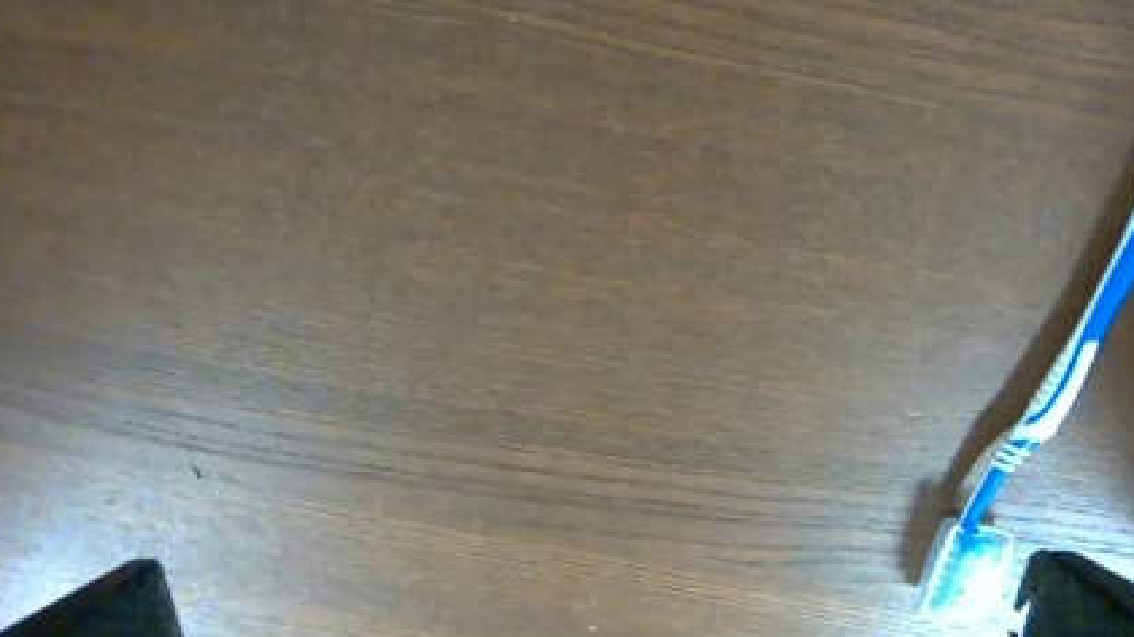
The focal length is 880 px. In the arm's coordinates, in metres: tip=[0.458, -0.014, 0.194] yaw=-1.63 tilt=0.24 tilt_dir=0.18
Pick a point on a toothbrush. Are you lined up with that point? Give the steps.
Toothbrush: at (1081, 357)
Where the gripper would land: (642, 262)
Gap right in the image ~ 0.144 m
Gap up in the image ~ -0.026 m
Image right, in the arm's axes = (cos(yaw), sin(yaw)) = (cos(-1.63), sin(-1.63)) = (-0.059, -0.998)
Image up, in the arm's axes = (-sin(yaw), cos(yaw)) = (0.998, -0.059)
Move = gap right * image right + gap up * image up = 0.144 * (-0.059, -0.998) + (-0.026) * (0.998, -0.059) = (-0.034, -0.142) m
Target = tip + move = (0.458, -0.014) + (-0.034, -0.142) = (0.424, -0.156) m
Length of the move = sqrt((-0.034)**2 + (-0.142)**2) = 0.146 m
Lined up (within 0.02 m)? 0.146 >= 0.02, so no
